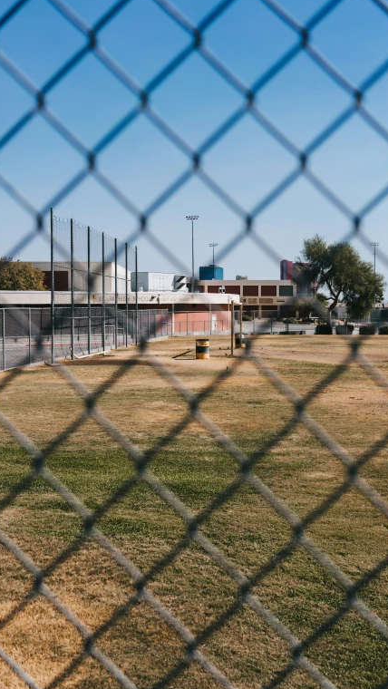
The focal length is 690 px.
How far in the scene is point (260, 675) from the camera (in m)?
3.67

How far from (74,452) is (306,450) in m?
2.93

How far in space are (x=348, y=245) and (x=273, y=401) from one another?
1170cm

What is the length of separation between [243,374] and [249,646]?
14.3 meters

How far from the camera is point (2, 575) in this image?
4836mm

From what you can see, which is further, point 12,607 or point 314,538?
point 314,538

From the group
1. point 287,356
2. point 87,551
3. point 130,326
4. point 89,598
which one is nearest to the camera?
point 89,598

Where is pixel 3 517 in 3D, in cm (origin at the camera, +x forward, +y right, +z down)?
(604, -166, 150)

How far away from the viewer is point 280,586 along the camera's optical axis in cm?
470

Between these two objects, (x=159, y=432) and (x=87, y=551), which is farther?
(x=159, y=432)

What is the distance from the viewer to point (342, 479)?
24.0ft

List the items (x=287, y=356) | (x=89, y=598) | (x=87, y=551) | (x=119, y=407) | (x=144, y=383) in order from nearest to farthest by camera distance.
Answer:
(x=89, y=598) → (x=87, y=551) → (x=119, y=407) → (x=144, y=383) → (x=287, y=356)

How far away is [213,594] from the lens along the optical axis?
15.0 feet

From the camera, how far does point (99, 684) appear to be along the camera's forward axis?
3648 millimetres

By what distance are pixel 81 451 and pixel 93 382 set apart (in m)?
7.61

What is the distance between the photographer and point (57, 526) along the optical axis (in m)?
5.84

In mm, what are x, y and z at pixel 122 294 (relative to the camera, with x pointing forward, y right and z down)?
(30413, -3147, -2226)

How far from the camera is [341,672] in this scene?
371 centimetres

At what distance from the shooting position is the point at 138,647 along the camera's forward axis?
395cm

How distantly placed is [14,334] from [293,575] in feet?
91.8

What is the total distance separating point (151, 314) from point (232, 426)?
27.1 meters

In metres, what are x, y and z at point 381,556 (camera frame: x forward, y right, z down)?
(5.19, 1.40, 1.59)
